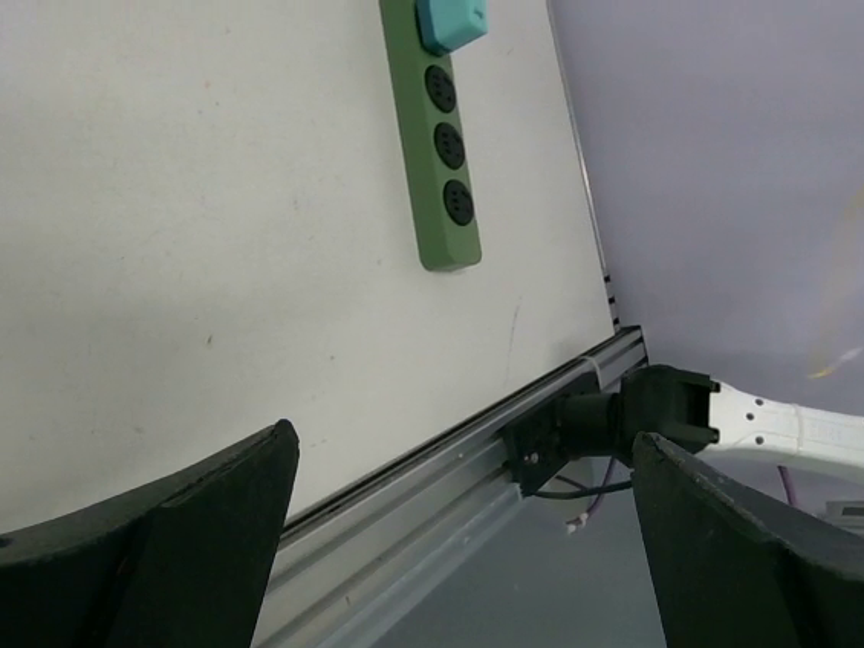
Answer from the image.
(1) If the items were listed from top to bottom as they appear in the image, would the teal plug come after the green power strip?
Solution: No.
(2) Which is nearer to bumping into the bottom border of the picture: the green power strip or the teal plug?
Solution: The green power strip.
